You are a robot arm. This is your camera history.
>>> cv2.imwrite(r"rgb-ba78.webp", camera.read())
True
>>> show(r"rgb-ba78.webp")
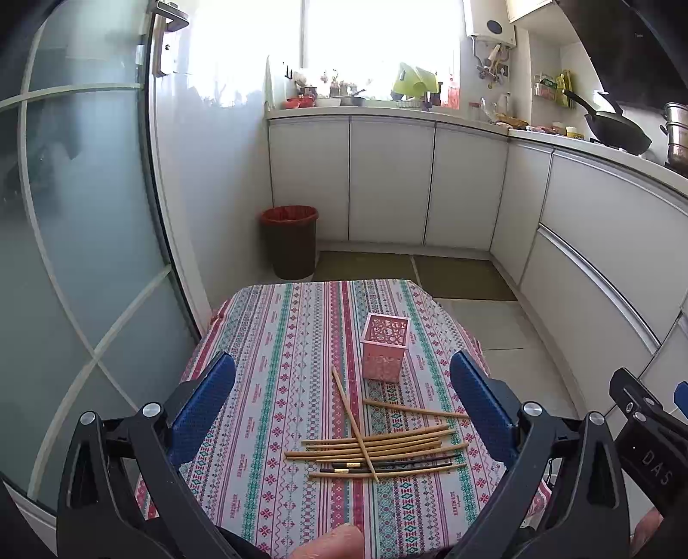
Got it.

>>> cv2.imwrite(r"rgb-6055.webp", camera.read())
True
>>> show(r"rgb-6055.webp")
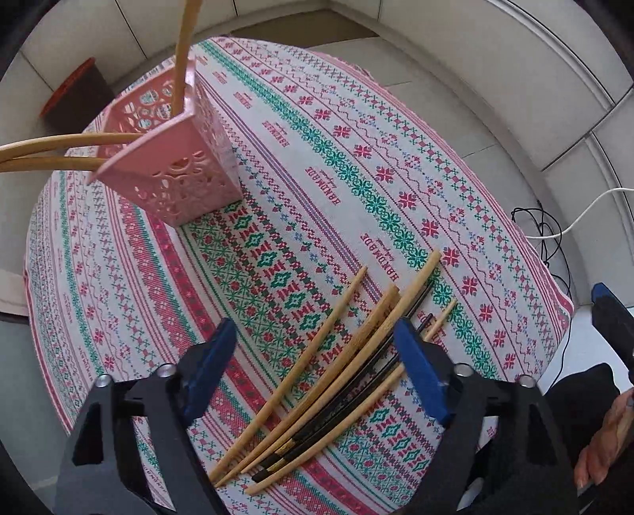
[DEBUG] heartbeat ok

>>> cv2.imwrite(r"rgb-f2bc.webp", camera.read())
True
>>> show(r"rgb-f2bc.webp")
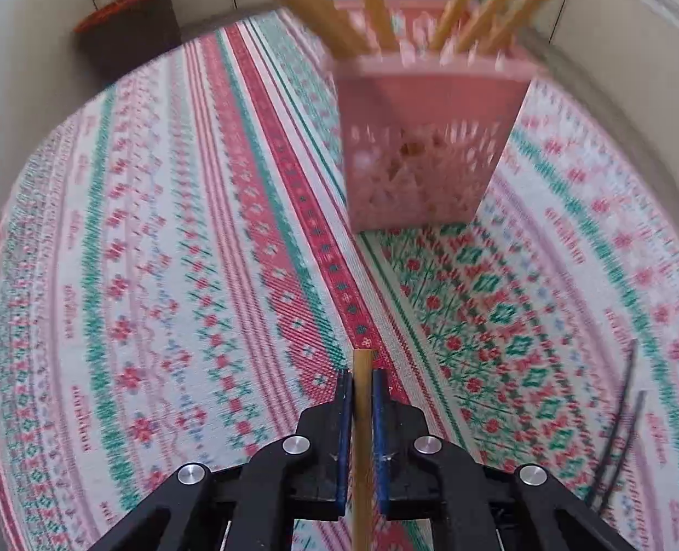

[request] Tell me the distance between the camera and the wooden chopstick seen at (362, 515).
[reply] 10.7 cm.
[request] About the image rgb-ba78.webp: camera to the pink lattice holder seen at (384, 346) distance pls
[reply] 41.1 cm.
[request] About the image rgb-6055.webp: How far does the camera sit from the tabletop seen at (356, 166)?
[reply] 19.3 cm.
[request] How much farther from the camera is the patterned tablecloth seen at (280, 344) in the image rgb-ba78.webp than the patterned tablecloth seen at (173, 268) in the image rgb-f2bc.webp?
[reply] 36.4 cm.
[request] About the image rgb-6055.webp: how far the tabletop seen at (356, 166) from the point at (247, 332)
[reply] 15.7 cm.
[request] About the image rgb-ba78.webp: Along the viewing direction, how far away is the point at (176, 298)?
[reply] 48.0 cm.
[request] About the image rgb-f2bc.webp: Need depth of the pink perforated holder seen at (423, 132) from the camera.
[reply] 11.4 cm.
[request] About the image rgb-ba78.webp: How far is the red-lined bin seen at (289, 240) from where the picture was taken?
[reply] 112.2 cm.
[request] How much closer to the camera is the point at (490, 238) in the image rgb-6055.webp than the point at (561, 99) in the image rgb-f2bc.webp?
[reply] 5.6 cm.
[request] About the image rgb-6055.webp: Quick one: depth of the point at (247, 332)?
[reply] 16.6 cm.
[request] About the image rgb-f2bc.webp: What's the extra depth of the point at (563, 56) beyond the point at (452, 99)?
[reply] 52.7 cm.
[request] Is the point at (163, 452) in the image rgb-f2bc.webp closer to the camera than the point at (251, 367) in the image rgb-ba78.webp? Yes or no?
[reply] Yes.
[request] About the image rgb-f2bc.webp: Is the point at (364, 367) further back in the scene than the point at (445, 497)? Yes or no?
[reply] Yes.
